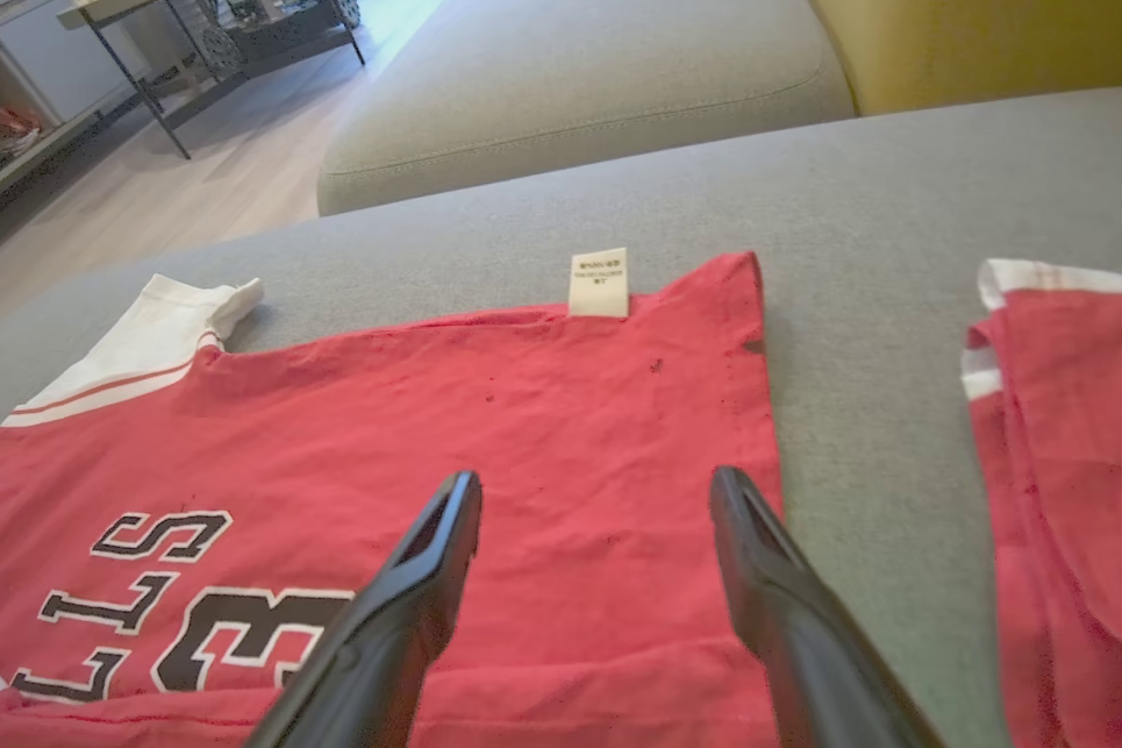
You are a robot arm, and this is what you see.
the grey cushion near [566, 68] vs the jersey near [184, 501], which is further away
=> grey cushion
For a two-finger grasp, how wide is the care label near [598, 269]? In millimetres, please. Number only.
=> 26
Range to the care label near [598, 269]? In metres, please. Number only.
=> 0.258
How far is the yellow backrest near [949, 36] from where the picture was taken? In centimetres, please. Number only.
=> 41.5
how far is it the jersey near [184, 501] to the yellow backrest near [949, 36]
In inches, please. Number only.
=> 22.7
